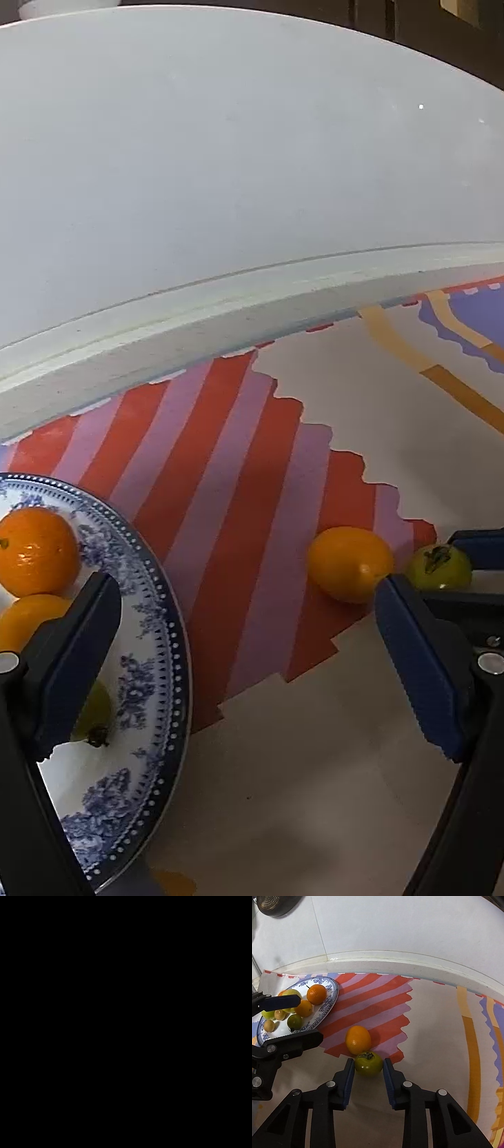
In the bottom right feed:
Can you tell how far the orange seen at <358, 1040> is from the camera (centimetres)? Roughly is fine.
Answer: 13
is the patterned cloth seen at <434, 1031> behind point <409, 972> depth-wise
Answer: No.
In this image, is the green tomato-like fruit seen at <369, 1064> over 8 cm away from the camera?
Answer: Yes.
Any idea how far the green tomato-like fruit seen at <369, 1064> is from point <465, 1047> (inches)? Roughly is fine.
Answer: 5
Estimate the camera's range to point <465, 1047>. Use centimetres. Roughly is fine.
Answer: 14
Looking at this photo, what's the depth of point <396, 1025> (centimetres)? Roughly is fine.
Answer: 17
